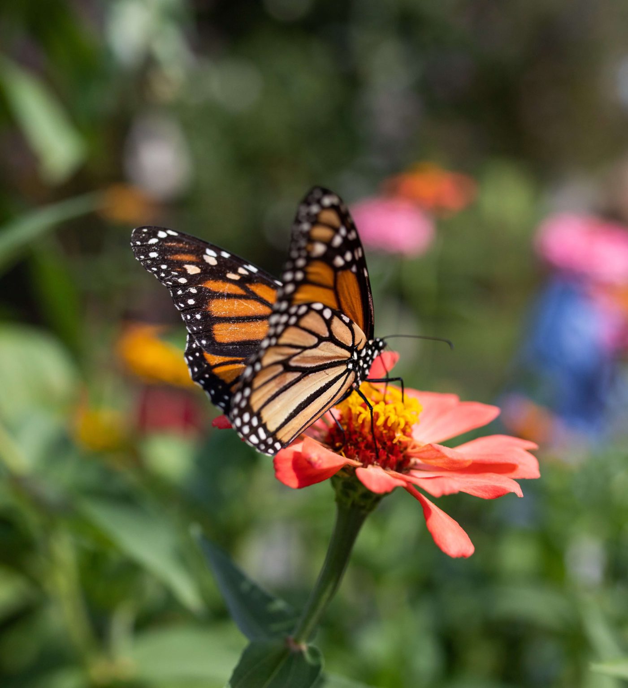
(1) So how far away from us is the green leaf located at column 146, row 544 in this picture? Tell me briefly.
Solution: Around 27.4 cm.
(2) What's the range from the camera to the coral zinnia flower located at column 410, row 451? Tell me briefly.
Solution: The camera is 26.6 cm from the coral zinnia flower located at column 410, row 451.
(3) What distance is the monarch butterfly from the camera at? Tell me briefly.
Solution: The depth is 25.1 cm.
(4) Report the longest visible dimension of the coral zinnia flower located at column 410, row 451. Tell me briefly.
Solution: Roughly 7.6 cm.
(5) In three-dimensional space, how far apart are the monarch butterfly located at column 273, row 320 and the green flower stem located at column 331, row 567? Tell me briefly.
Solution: My estimate is 5.8 cm.
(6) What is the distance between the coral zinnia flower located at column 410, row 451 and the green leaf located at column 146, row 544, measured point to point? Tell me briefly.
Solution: Approximately 7.1 cm.
